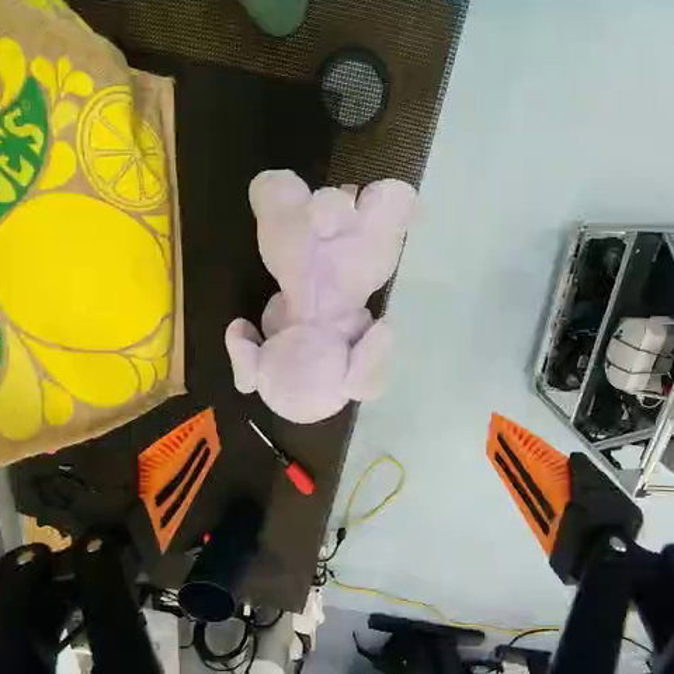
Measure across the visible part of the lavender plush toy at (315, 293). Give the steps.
True span ≈ 23.0 cm
Endpoints: (295, 422), (333, 189)
Span in pixels = sqrt((333 - 295)^2 + (422 - 189)^2) = 236 px
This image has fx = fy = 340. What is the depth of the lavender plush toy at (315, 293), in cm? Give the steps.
Depth = focal length * true span / span in pixels = 340 * 23.0 / 236 = 33.1 cm
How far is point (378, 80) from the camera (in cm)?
38.2
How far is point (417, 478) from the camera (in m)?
1.342
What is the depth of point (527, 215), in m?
1.002
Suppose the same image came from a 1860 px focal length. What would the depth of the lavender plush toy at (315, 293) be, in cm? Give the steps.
Depth = focal length * true span / span in pixels = 1860 * 23.0 / 236 = 181.3 cm
